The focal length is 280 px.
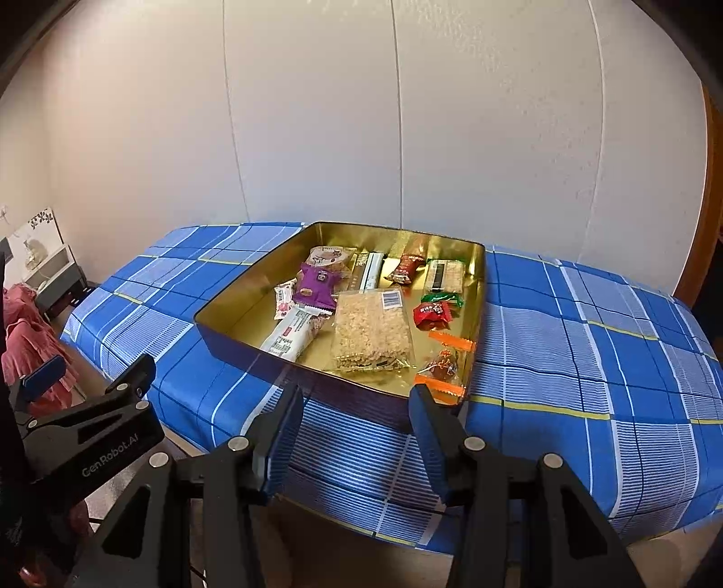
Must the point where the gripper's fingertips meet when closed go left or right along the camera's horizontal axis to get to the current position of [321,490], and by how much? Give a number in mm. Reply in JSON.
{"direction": "left", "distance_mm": 28}

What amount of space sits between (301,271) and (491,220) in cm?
36.8

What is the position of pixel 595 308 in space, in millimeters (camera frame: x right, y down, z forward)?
(361, -11, 303)

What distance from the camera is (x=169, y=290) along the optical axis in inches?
16.28

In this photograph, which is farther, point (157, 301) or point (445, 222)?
point (445, 222)

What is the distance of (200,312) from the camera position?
0.269 m

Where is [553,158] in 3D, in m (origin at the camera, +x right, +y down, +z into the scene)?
(0.355, -0.283, 0.345)

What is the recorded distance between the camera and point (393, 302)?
0.289m

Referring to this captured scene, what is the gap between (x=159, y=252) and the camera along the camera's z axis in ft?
1.896

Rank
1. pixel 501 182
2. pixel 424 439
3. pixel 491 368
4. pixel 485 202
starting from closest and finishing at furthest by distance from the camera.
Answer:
pixel 424 439 < pixel 491 368 < pixel 501 182 < pixel 485 202

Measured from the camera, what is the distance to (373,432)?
0.212 meters

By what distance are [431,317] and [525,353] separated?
0.377ft

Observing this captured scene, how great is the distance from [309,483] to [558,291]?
16.26 inches

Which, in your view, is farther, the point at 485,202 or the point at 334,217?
the point at 334,217

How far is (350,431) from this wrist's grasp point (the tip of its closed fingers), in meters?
0.102

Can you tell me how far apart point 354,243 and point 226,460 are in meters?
0.408

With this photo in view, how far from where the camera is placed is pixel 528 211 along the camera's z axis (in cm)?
42.8

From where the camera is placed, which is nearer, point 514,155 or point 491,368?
point 491,368

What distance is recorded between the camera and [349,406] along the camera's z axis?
0.217 meters

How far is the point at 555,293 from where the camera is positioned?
338 millimetres

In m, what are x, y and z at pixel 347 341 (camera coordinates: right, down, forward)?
(-0.008, 0.023, 0.261)

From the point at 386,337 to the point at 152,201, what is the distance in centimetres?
94.8

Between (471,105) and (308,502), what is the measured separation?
0.586 meters

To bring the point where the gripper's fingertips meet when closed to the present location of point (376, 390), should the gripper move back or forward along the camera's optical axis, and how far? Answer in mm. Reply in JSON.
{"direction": "forward", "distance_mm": 54}

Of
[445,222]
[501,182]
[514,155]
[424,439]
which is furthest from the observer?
[445,222]

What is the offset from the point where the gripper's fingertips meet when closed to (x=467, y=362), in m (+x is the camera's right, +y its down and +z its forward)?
(0.094, 0.003, 0.090)

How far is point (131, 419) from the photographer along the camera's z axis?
8.3 centimetres
